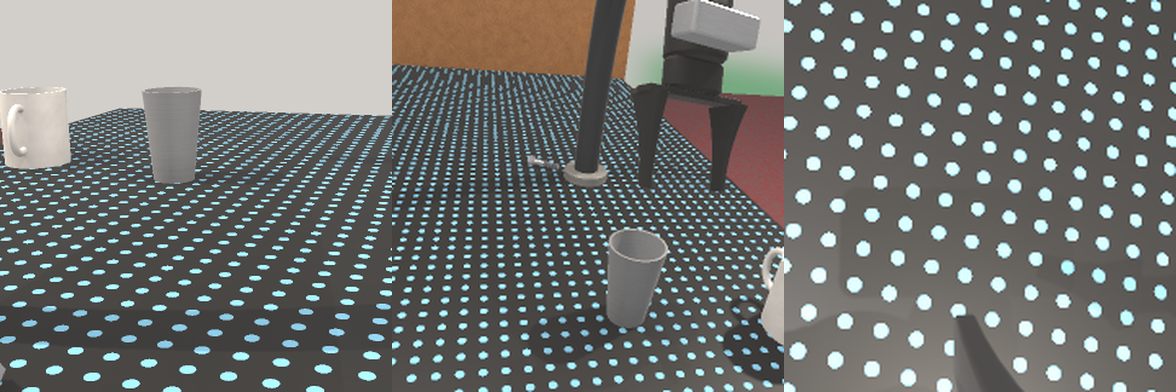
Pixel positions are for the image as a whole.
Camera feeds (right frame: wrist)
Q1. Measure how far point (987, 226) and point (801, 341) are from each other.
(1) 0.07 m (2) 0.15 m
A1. 2

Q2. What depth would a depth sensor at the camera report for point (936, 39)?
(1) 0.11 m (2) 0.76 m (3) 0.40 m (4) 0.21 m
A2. 3

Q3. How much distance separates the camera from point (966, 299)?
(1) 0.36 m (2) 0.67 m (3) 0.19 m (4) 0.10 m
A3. 1

